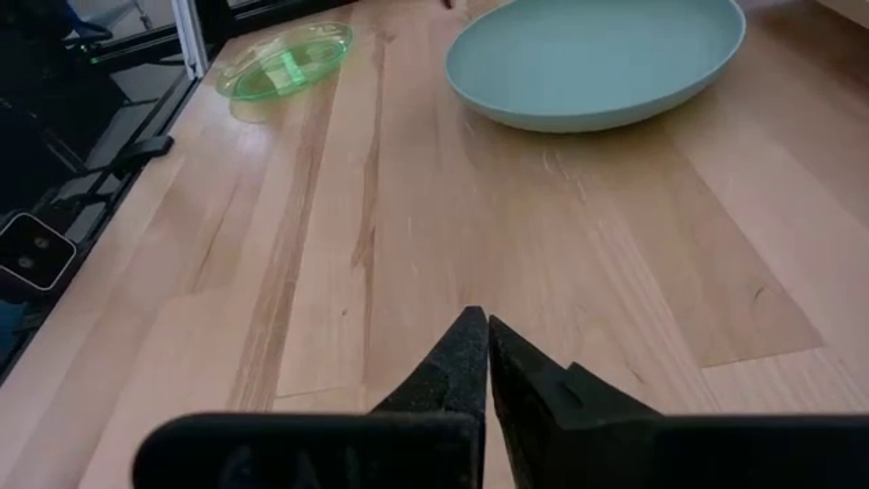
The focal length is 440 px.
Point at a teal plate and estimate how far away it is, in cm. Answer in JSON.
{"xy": [596, 61], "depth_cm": 32.7}
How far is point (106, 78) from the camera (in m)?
0.638
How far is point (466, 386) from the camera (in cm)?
6.6
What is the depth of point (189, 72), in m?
0.533
